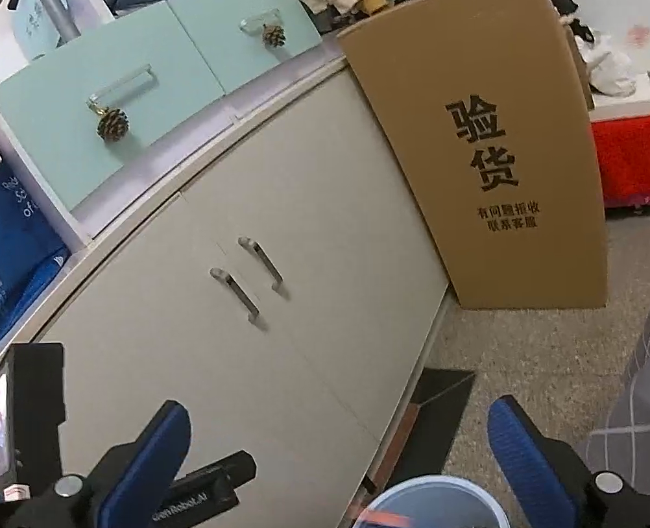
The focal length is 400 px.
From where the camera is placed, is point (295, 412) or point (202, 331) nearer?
point (202, 331)

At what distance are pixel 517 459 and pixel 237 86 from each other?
778 millimetres

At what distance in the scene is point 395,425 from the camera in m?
0.884

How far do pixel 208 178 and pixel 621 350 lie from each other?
938 mm

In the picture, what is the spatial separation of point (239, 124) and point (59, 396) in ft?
1.805

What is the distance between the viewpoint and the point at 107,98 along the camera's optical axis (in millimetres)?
521

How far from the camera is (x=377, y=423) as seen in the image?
0.824 m

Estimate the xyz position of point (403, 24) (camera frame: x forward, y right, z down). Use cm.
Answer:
(66.9, 14.6, -46.7)

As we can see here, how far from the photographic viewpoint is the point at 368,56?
0.752m

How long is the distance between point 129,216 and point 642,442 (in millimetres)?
526

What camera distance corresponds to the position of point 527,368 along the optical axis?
0.856 meters

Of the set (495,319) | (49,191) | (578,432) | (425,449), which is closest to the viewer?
(49,191)

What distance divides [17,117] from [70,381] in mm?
374

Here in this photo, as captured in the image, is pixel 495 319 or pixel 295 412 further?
pixel 495 319

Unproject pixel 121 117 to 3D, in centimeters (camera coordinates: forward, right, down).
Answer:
(51.0, -30.0, -22.0)

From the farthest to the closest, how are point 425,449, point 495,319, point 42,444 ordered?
1. point 495,319
2. point 425,449
3. point 42,444

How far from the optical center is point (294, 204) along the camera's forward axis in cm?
68.2

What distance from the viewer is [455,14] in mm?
607

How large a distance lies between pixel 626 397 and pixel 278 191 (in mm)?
592

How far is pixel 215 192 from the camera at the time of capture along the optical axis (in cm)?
56.2

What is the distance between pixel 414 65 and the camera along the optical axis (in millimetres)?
723

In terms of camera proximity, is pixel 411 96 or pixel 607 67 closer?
pixel 411 96

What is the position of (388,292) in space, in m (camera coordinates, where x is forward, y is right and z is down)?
(0.886, 0.142, 0.064)
